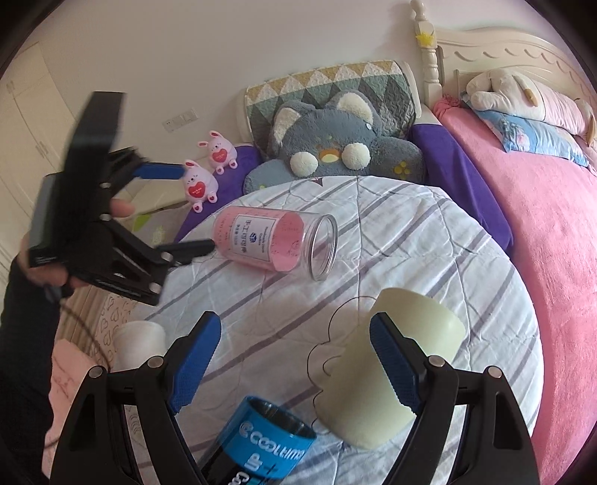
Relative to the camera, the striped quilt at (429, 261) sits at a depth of 20.9 centimeters.
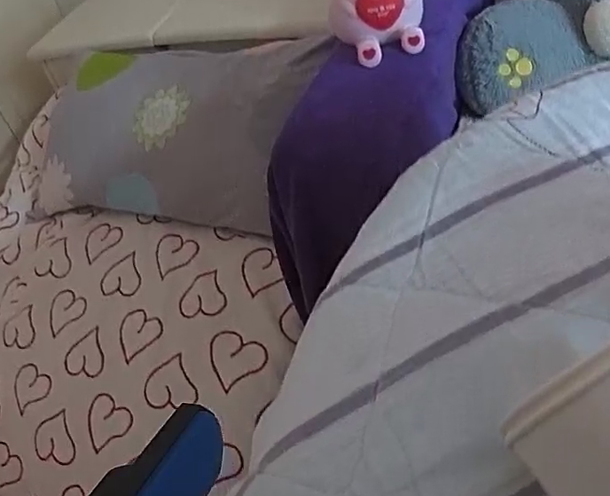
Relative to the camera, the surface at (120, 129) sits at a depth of 95.4 centimeters.
